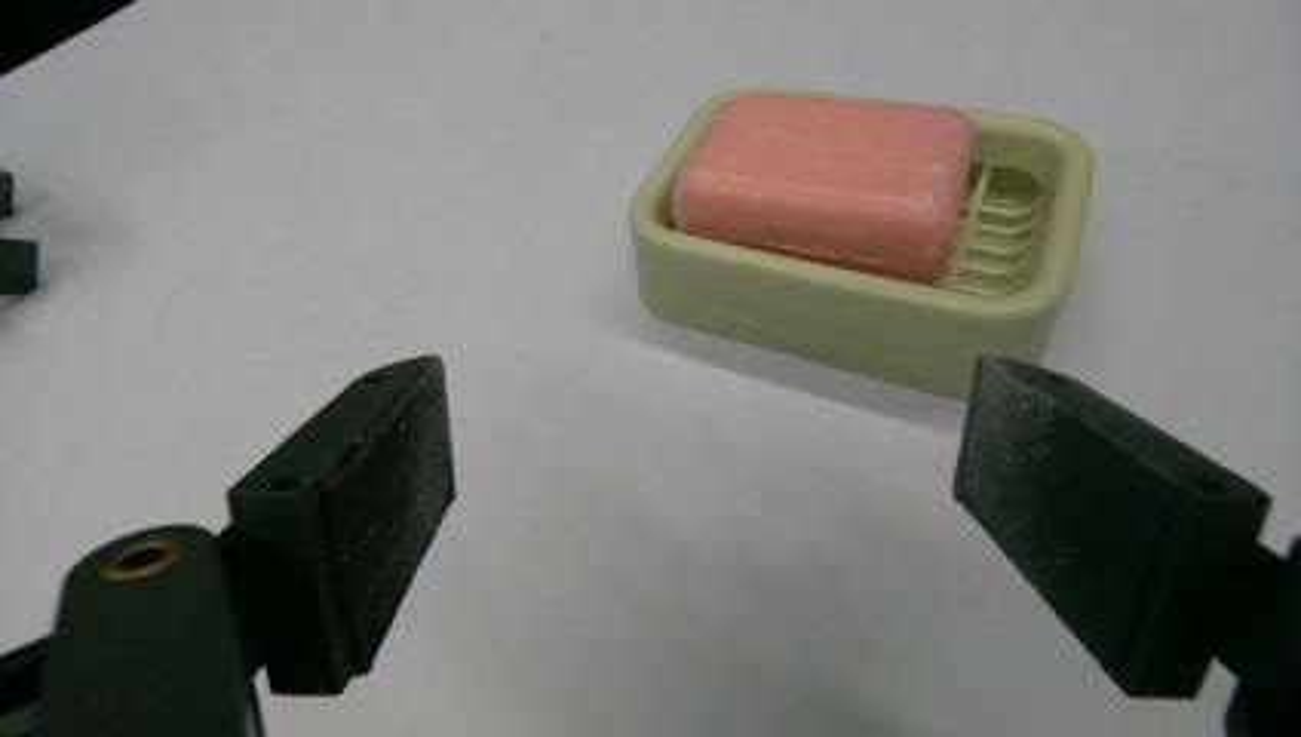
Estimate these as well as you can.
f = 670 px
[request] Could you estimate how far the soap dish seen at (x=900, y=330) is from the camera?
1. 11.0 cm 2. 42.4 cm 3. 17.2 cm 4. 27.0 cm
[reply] 3
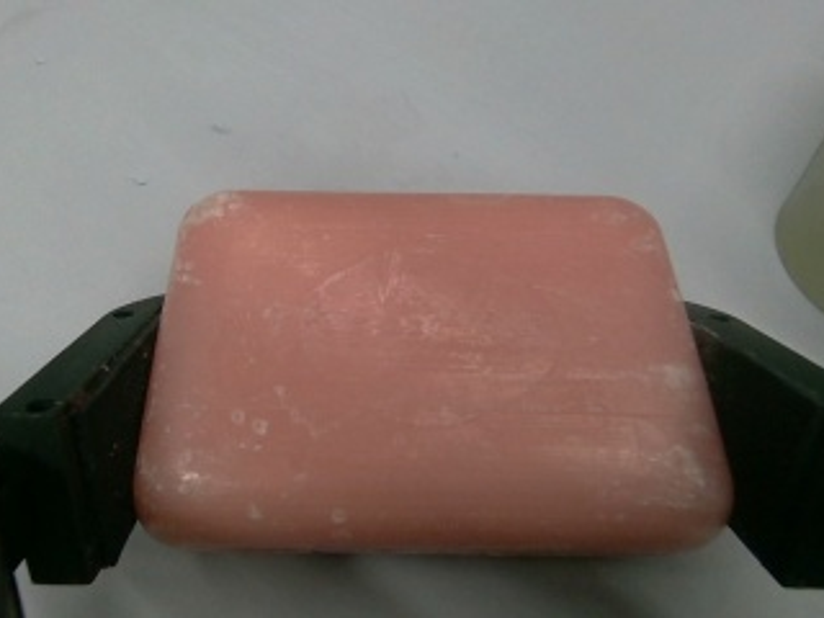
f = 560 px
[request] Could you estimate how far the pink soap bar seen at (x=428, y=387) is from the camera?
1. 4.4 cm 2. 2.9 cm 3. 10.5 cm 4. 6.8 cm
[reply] 4
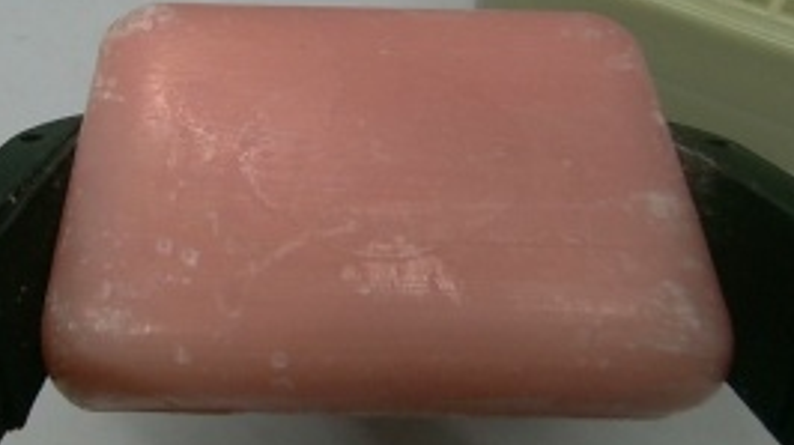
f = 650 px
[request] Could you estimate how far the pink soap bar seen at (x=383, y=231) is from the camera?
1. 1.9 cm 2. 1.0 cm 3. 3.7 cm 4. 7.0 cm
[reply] 4
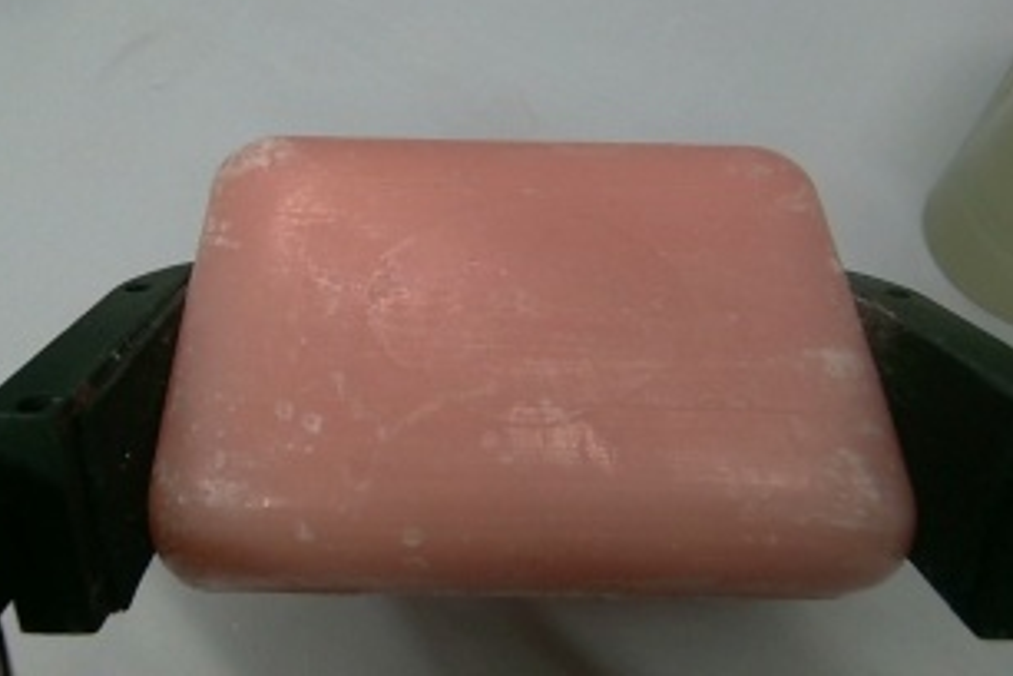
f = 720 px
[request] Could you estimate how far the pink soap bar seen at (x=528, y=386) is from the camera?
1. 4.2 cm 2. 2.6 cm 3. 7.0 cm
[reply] 3
